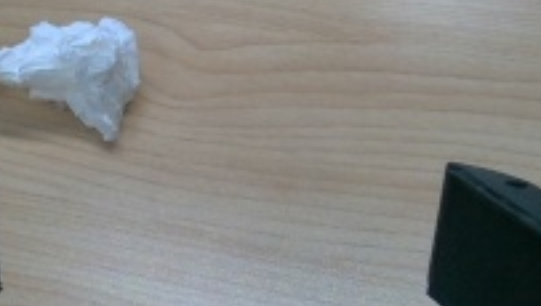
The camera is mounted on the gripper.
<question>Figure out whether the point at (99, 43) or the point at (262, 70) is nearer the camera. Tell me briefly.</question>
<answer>Closer: the point at (99, 43)</answer>
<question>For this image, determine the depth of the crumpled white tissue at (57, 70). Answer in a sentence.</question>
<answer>The depth is 6.8 in.</answer>
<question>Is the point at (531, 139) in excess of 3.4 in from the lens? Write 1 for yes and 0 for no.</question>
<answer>1</answer>
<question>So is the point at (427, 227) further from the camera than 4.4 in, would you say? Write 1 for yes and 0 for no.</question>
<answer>1</answer>
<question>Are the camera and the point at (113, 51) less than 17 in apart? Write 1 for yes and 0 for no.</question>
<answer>1</answer>
